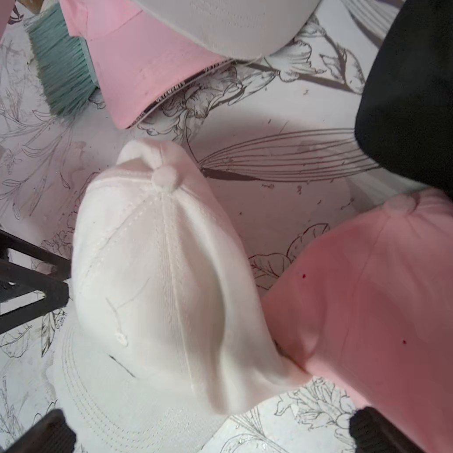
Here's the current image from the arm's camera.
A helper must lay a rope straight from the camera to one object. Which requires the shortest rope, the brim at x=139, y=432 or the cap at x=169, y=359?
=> the cap
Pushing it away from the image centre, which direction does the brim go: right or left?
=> left
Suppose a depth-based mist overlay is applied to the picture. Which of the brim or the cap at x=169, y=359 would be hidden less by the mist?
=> the cap
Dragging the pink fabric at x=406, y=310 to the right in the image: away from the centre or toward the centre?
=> away from the centre
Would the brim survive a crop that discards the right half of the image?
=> yes
